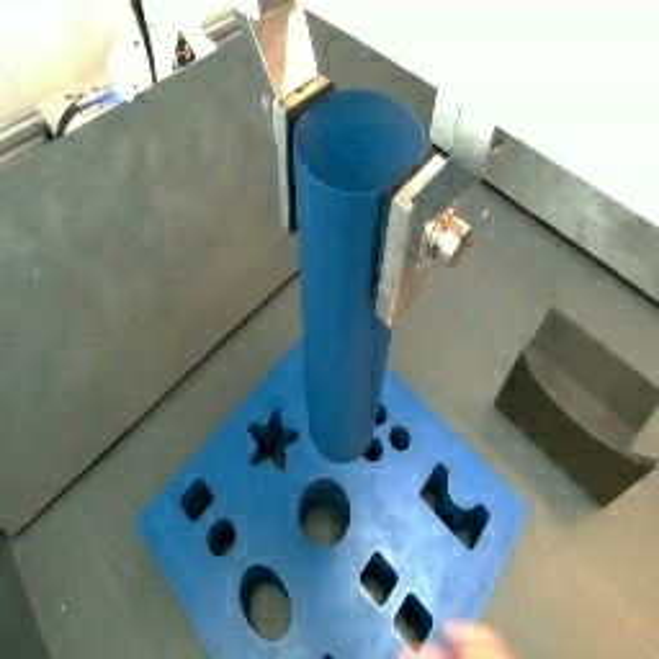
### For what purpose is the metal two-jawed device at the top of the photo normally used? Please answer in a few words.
Gripping and holding objects

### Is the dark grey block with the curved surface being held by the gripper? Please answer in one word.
No

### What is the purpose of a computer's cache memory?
Cache memory stores frequently used data so that the processor can access it more quickly.

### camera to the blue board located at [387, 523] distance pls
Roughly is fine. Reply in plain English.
The camera sees the blue board located at [387, 523] at a depth of 13 in.

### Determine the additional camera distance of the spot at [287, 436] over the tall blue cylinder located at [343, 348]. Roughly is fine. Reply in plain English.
The extra depth of the spot at [287, 436] over the tall blue cylinder located at [343, 348] is 9 in.

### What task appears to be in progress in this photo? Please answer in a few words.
Inserting a peg into a matching hole

